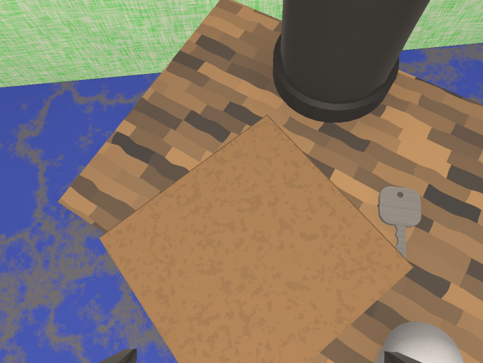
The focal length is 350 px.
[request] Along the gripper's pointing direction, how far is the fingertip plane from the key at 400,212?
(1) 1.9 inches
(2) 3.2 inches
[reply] 2
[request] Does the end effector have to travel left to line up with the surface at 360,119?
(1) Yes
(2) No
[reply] 2
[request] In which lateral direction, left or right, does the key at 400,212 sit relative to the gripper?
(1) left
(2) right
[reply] 2
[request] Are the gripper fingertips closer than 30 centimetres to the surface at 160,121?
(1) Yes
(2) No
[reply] 1
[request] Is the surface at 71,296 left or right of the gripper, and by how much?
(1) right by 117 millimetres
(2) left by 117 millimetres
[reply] 2
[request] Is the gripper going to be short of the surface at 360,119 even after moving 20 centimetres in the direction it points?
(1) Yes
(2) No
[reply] 2
